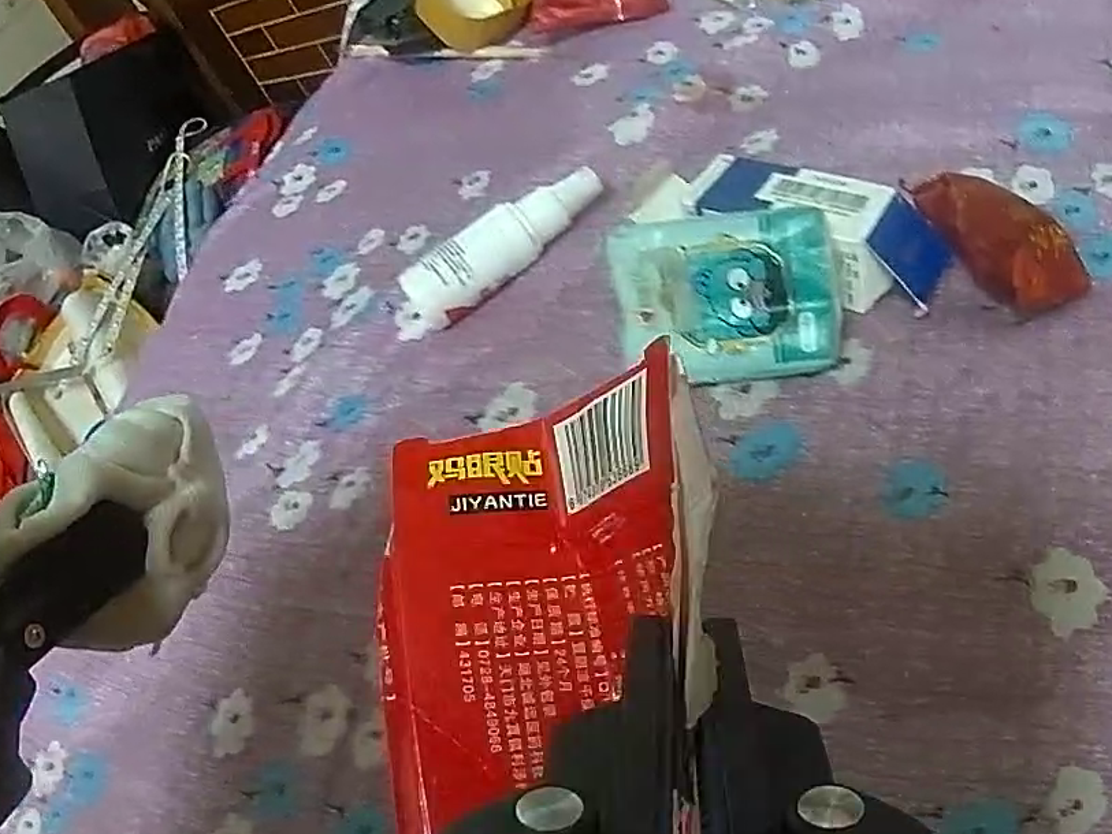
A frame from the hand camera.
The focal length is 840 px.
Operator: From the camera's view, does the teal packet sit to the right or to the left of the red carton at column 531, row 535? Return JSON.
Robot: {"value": "right"}
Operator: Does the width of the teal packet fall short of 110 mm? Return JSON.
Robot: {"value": true}
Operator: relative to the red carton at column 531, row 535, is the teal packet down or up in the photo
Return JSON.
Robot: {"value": "up"}
